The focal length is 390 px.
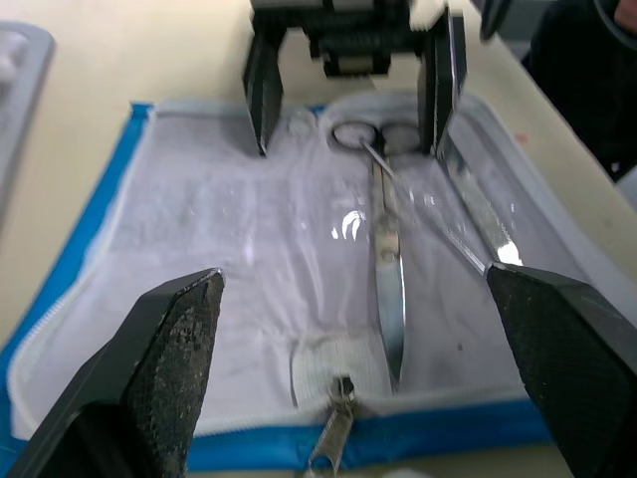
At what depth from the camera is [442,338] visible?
11.5 centimetres

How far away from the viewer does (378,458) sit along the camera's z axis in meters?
0.097

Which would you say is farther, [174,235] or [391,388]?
[174,235]

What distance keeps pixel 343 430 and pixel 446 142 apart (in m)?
0.130

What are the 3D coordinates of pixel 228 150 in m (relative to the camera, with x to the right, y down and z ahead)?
(-0.041, -0.038, 0.173)

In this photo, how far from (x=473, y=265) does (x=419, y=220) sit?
0.025 metres

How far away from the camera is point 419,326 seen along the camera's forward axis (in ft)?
0.387

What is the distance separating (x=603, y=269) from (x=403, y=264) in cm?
7.1

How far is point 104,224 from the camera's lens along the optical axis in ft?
0.473

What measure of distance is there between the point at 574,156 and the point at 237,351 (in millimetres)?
170

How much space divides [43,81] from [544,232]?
272 mm

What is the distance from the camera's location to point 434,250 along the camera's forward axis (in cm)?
13.6

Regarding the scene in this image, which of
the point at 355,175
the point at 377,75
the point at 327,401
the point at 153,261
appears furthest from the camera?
the point at 377,75

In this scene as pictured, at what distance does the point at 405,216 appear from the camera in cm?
14.6

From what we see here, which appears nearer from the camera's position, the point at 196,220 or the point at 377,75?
the point at 196,220

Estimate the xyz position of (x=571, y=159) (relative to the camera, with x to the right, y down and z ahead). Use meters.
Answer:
(0.114, -0.036, 0.176)

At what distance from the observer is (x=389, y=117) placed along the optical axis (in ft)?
0.619

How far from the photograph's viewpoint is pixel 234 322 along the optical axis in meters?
0.119

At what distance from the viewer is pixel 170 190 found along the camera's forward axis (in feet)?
0.510

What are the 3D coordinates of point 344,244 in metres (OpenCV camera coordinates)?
(0.008, 0.002, 0.138)

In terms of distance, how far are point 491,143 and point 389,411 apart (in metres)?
0.134

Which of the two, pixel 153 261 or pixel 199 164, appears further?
pixel 199 164

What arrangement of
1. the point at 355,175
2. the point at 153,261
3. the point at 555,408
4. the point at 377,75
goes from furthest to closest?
the point at 377,75 → the point at 355,175 → the point at 153,261 → the point at 555,408
